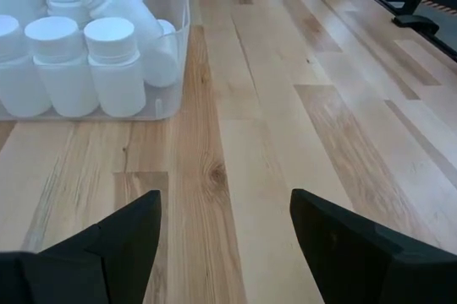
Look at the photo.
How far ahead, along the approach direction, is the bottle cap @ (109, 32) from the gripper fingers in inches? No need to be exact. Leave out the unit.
4
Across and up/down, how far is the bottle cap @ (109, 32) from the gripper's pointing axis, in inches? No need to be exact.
left by 3; up by 3
